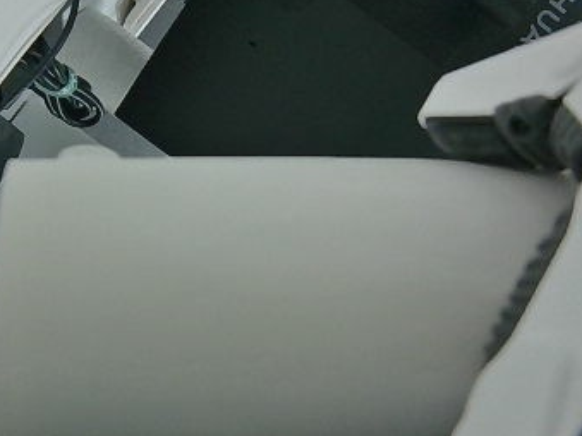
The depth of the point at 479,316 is 4.2 in.
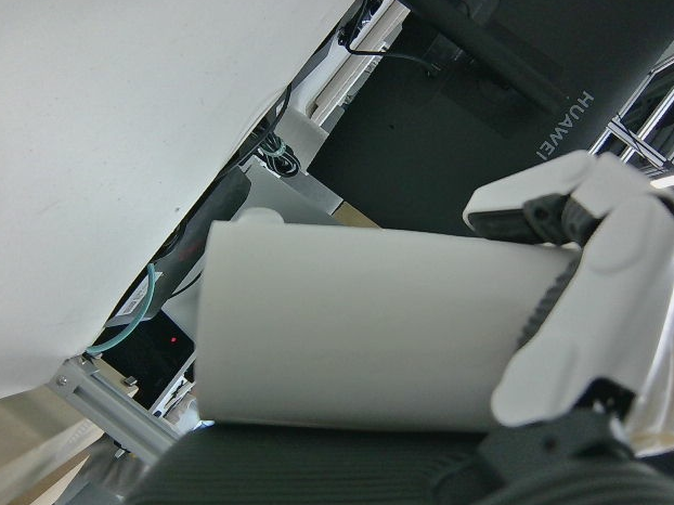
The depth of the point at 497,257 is 4.3 in.
